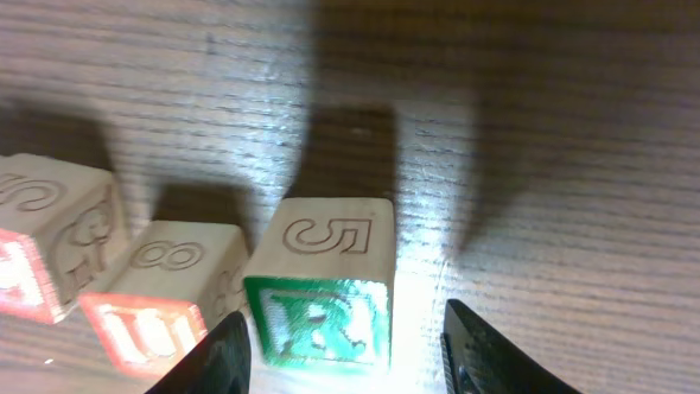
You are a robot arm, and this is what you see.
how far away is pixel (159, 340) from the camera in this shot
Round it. 0.09 m
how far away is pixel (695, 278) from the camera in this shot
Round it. 0.10 m
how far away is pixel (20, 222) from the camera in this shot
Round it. 0.08 m
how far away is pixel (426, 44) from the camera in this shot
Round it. 0.08 m
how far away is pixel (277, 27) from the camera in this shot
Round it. 0.08 m
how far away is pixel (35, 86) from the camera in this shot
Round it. 0.09 m
